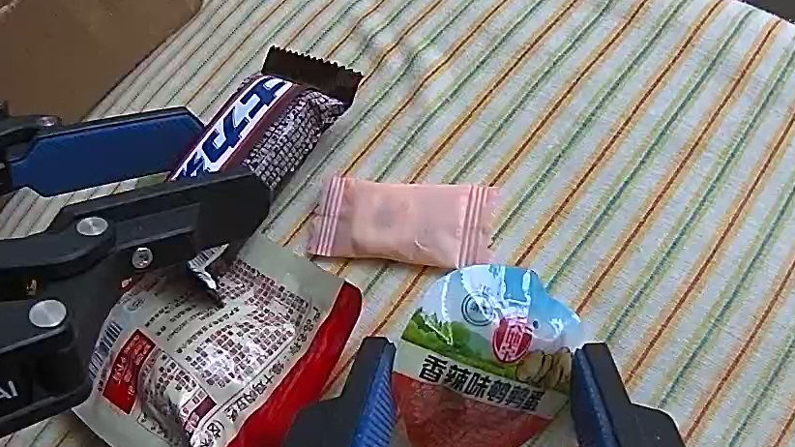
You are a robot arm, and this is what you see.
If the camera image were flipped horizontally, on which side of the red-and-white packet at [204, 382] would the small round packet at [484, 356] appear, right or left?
Left

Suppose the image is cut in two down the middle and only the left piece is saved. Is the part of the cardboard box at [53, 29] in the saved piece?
Yes

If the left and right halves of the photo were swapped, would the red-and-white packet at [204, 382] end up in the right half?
Yes

